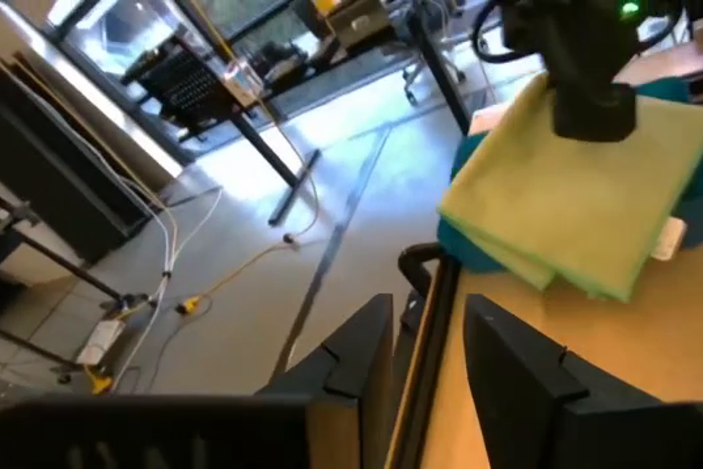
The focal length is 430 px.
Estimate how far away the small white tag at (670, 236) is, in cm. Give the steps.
Real span ~ 3.6 cm
Endpoints: (659, 259), (679, 219)
Apparent span = sqrt((679 - 659)**2 + (259 - 219)**2) = 45 px
Depth = focal length * real span / apparent span = 430 * 3.6 / 45 = 34.4 cm
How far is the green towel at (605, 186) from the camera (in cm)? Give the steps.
Real span ~ 16.9 cm
Endpoints: (495, 127), (666, 219)
Apparent span = sqrt((666 - 495)**2 + (219 - 127)**2) = 194 px
Depth = focal length * real span / apparent span = 430 * 16.9 / 194 = 37.5 cm
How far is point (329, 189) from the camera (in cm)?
274.3
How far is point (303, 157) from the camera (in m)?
3.320
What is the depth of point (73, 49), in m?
3.817
